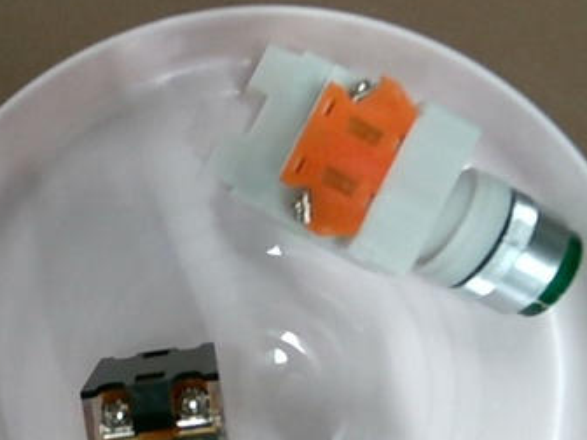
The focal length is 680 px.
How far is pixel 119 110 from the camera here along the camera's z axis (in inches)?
6.20

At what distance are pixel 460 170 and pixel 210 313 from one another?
0.067 m

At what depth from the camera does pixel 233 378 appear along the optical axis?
0.168 metres

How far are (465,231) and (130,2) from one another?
97 millimetres

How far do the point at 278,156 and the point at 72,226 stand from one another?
53 mm

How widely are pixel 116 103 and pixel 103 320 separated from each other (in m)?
0.053

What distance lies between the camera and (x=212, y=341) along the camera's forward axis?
0.167 m

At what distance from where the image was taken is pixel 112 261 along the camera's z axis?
0.532ft

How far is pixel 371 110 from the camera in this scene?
0.479ft

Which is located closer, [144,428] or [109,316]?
[144,428]

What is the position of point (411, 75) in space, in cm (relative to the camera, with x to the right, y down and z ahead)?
(2.6, -3.3, 16.0)

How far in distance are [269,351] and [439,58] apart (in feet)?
0.262

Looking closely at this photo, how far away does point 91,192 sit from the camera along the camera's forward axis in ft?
0.524

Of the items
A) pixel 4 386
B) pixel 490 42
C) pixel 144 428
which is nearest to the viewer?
pixel 144 428

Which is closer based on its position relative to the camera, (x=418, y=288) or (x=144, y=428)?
(x=144, y=428)

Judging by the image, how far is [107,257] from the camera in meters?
0.162

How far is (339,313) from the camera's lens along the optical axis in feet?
0.562

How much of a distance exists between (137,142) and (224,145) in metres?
0.023

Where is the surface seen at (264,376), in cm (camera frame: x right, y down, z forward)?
(-0.8, 3.9, 16.9)

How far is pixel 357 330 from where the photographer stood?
0.172m

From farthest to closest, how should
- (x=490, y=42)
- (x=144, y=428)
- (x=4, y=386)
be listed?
(x=490, y=42), (x=4, y=386), (x=144, y=428)

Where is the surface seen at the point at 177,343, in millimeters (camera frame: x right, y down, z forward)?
(-29, 31, 166)

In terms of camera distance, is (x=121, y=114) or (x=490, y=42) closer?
(x=121, y=114)
